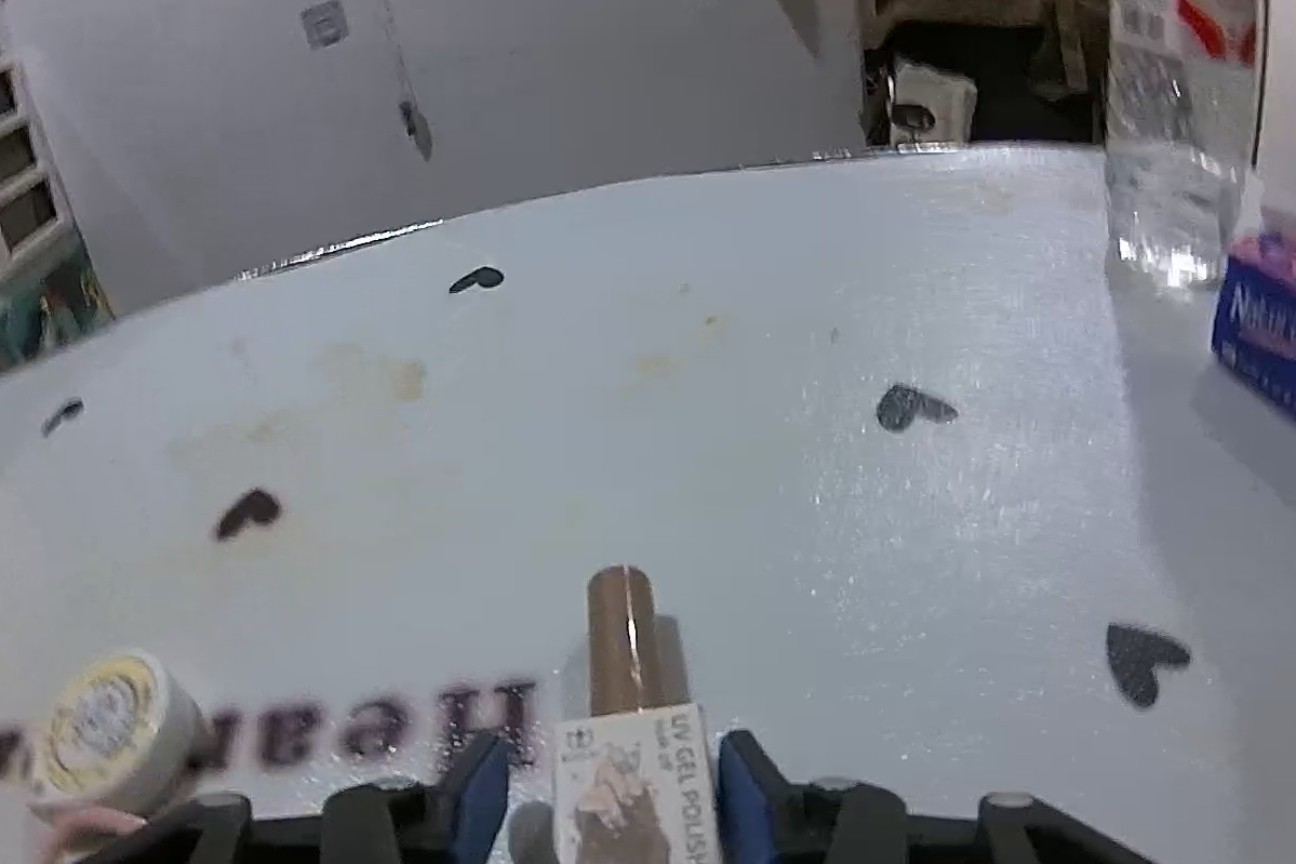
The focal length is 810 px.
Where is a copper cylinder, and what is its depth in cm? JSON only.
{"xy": [628, 681], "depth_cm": 14.4}
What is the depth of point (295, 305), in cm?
39.2
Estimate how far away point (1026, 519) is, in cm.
20.1
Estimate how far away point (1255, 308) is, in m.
0.20
